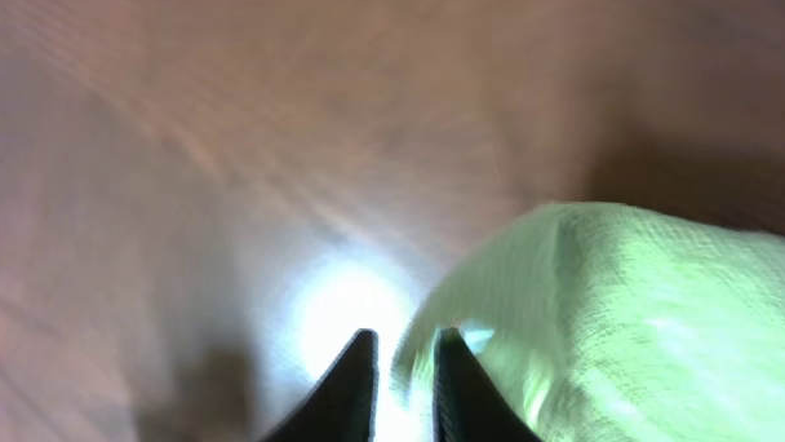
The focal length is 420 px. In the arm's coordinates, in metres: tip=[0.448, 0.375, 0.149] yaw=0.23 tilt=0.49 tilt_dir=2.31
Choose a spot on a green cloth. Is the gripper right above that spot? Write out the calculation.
Green cloth: at (648, 308)
Where the gripper would land: (473, 268)
Gap right in the image: about 0.090 m
Gap up in the image: about -0.017 m
Image right, in the arm's axes = (cos(yaw), sin(yaw)) = (cos(0.23), sin(0.23)) = (0.974, 0.228)
Image up, in the arm's axes = (-sin(yaw), cos(yaw)) = (-0.228, 0.974)
Move = gap right * image right + gap up * image up = 0.090 * (0.974, 0.228) + (-0.017) * (-0.228, 0.974) = (0.092, 0.004) m
Goal = tip + move = (0.448, 0.375) + (0.092, 0.004) = (0.540, 0.379) m
Length of the move = sqrt(0.092^2 + 0.004^2) = 0.092 m
Lined up (within 0.02 m)? 0.092 >= 0.02, so no
